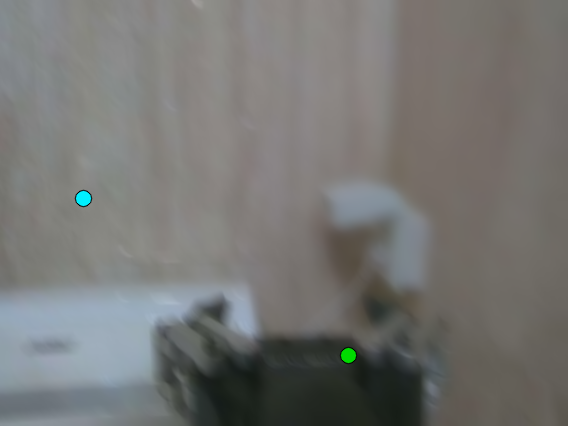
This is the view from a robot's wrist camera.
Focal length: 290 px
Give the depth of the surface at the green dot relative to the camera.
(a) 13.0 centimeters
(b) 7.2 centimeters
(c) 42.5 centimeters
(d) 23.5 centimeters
(a)
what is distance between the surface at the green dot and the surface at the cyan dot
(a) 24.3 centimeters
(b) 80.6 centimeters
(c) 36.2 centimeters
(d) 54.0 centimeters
(d)
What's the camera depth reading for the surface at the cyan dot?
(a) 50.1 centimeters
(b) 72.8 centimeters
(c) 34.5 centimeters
(a)
